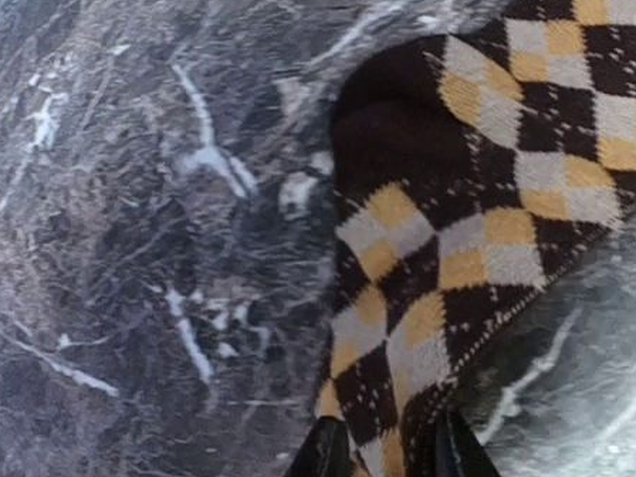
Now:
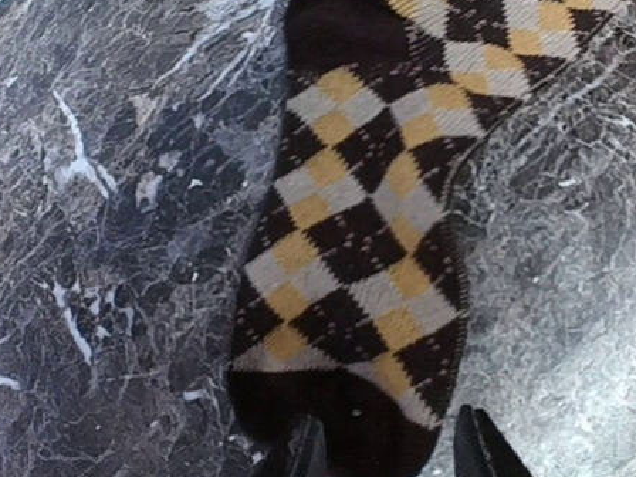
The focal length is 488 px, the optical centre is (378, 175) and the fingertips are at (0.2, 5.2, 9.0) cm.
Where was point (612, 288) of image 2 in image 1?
out of view
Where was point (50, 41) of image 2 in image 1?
[170, 7]
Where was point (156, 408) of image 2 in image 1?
[287, 439]
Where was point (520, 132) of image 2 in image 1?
out of view
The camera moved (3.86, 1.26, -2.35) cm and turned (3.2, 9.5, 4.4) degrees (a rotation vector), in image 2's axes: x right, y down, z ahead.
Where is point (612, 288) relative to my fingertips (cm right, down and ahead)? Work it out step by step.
In image 1: out of view, so can't triangulate
Depth ≈ 14.9 cm
Right of the camera ≈ 7.9 cm
Down from the camera ≈ 3.8 cm
Offset = (right, down, depth) - fingertips = (7.9, 3.8, 14.9) - (0.2, 5.2, 9.0) = (7.7, -1.4, 5.9) cm
Between the fingers? no
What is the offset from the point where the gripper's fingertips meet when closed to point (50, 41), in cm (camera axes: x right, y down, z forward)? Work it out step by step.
In image 1: (170, 7)
Lens distortion: too large to triangulate
Depth ≈ 20.7 cm
Right of the camera ≈ -17.0 cm
Down from the camera ≈ -6.9 cm
Offset = (right, down, depth) - fingertips = (-17.0, -6.9, 20.7) - (0.2, 5.2, 9.0) = (-17.2, -12.1, 11.7) cm
Between the fingers? no
